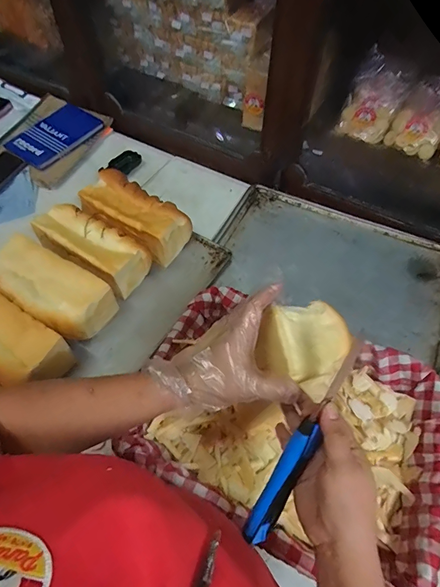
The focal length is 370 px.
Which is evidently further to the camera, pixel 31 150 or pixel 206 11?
pixel 31 150

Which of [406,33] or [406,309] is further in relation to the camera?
[406,33]

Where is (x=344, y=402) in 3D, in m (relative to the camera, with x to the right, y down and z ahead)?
(0.190, 0.167, 0.559)

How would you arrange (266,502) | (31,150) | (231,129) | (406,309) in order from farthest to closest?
(231,129) > (31,150) > (406,309) > (266,502)

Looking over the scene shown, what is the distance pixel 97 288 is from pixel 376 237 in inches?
22.20

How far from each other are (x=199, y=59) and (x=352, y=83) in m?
0.346

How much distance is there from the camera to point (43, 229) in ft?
2.164

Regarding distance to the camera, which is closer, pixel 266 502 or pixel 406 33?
pixel 266 502

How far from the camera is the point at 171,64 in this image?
0.892 meters

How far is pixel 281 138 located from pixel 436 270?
405mm

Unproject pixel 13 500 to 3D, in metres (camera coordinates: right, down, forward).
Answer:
(-0.115, 0.116, 0.205)

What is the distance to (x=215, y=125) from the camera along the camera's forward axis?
1.059 meters

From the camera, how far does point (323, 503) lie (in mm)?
308

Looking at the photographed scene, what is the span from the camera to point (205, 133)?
106.9cm

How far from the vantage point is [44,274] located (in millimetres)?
610

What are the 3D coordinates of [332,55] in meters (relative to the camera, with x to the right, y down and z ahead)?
(0.238, -0.502, 0.772)

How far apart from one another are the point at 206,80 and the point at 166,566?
915 millimetres

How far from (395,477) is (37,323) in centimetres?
55.4

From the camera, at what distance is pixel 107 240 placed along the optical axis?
677mm

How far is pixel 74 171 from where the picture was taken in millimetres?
883

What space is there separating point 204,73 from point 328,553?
35.93 inches

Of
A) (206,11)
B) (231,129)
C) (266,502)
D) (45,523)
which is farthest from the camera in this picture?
(231,129)

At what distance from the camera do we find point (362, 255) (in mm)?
751
